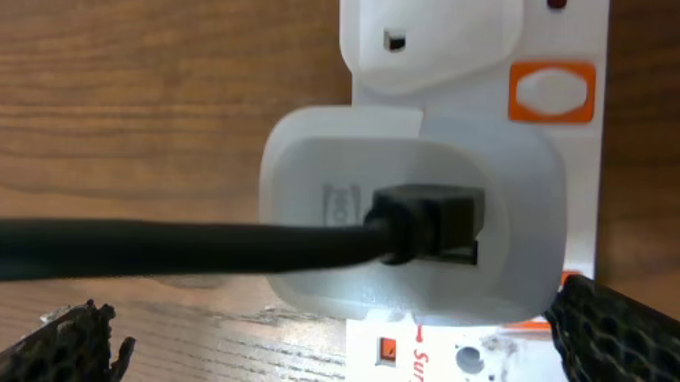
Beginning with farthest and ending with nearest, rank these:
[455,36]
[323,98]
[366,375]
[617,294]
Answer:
[323,98] > [366,375] > [455,36] > [617,294]

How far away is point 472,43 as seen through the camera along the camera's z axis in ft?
0.38

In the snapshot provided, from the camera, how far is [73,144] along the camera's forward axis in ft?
0.65

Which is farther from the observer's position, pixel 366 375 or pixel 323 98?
pixel 323 98

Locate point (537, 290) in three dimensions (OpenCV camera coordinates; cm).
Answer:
(3.9, 2.0, 9.2)

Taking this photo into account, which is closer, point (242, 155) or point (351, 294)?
point (351, 294)

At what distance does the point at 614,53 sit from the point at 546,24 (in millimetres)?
33

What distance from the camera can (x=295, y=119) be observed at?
10.5cm

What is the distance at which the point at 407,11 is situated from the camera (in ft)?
0.39

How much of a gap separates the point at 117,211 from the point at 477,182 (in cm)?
16.5

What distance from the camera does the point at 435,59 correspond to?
0.386ft

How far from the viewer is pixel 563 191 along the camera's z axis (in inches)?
3.53

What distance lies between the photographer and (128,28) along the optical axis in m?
0.18

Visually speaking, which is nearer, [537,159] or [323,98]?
[537,159]

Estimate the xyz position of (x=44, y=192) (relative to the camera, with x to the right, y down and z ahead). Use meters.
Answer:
(-0.142, 0.001, 0.207)

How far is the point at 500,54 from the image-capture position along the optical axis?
114mm

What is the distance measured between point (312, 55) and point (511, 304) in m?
0.11

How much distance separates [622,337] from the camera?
0.08 m

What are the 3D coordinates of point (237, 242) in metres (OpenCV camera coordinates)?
(-0.010, 0.005, 0.041)

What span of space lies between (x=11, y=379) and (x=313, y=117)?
73 millimetres

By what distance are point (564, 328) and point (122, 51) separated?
0.19m

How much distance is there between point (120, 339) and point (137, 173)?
7.7 centimetres

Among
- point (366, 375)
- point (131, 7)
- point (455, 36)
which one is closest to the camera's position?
point (455, 36)
